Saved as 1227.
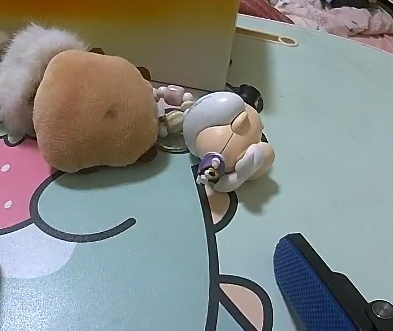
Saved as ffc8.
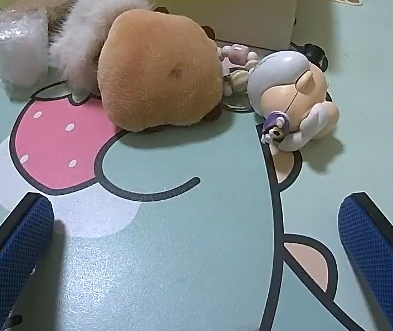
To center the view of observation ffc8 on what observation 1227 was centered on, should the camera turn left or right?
right
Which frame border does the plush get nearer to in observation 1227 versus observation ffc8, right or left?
left
